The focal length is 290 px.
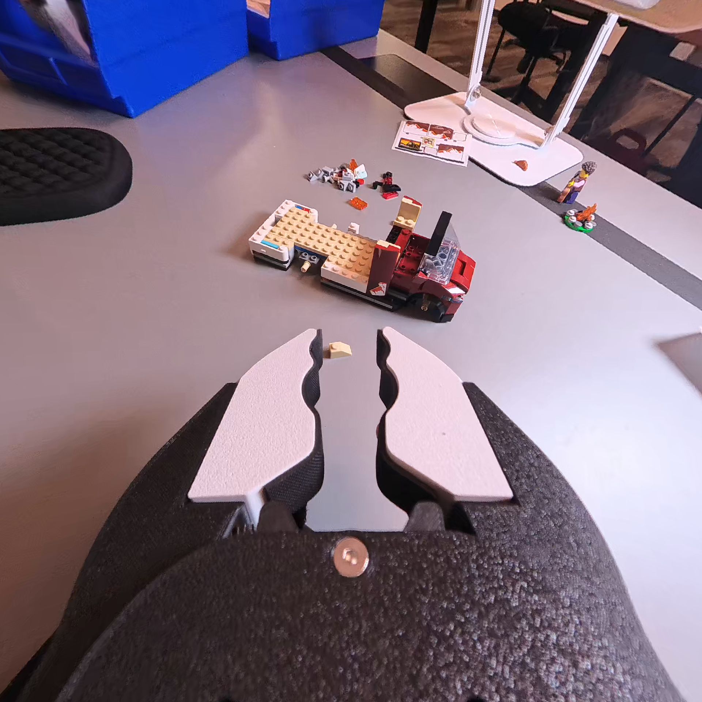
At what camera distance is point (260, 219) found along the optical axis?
28.6 centimetres

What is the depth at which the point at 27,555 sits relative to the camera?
145mm

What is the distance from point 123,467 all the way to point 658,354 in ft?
1.323

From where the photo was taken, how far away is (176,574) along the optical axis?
0.047m

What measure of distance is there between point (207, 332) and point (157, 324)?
36 mm

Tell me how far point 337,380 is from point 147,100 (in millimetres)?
433

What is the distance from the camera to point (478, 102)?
461 mm

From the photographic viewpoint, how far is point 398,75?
0.504 metres

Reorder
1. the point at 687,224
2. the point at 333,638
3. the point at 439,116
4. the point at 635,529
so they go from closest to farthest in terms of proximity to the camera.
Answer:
1. the point at 333,638
2. the point at 635,529
3. the point at 687,224
4. the point at 439,116

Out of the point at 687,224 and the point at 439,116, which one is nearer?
the point at 687,224

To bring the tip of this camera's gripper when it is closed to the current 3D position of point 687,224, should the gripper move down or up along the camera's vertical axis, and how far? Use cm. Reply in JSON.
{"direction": "up", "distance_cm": 14.4}

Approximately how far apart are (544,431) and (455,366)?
0.240ft

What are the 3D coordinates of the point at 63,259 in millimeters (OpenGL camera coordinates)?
(-233, 74, -238)

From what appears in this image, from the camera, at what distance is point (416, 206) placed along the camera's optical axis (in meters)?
0.225

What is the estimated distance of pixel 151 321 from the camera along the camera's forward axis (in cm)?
21.8

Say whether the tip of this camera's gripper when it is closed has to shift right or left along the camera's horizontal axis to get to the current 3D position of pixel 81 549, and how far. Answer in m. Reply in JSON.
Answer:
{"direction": "left", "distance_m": 0.135}

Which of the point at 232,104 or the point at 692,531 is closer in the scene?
the point at 692,531

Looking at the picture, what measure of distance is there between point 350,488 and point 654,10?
445mm

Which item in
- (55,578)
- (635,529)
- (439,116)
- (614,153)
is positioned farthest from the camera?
(614,153)

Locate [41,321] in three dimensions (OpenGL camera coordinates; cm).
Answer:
(-22.0, 2.1, -20.9)

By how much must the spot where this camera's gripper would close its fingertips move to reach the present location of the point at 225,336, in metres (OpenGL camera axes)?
(-0.092, 0.003, -0.074)

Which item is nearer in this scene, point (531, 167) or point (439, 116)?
point (531, 167)

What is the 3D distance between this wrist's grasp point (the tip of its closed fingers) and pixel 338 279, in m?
0.106

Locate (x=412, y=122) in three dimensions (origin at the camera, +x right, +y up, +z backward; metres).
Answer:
(0.085, 0.317, -0.410)

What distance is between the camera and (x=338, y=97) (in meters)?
0.436

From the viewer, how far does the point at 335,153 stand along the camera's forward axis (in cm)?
35.9

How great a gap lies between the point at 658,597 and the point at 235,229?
0.389 m
